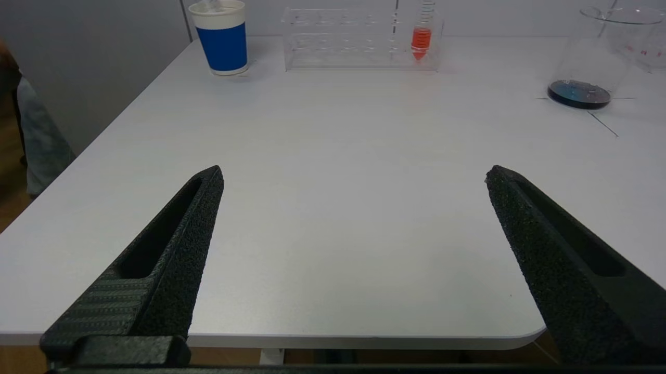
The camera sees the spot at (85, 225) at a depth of 28 cm.
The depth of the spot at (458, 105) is 44 cm.
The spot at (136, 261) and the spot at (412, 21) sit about 67 cm from each other.
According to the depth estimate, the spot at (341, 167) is 34 cm from the camera.
